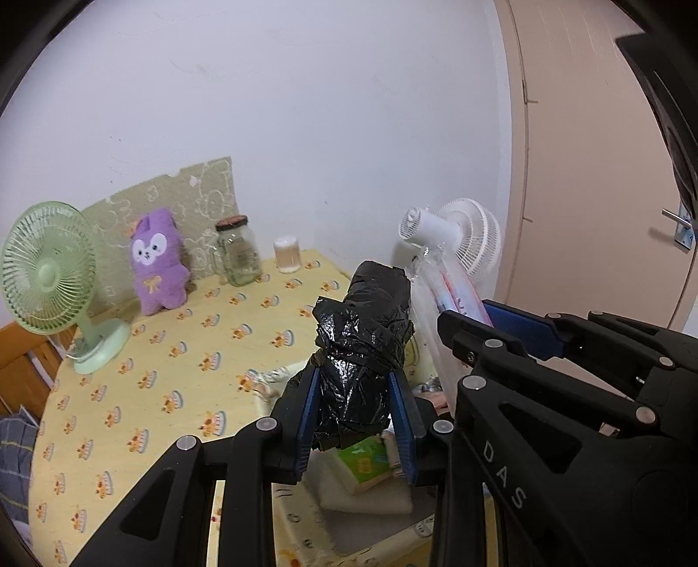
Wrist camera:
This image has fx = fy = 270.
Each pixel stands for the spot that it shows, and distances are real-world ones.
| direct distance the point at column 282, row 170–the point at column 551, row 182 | 37 inches. |
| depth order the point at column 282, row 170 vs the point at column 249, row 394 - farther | The point at column 282, row 170. |
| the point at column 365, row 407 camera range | 4 inches. |
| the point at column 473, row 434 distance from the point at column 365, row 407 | 2 inches. |
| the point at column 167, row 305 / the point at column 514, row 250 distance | 49 inches. |
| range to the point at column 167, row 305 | 19 inches. |
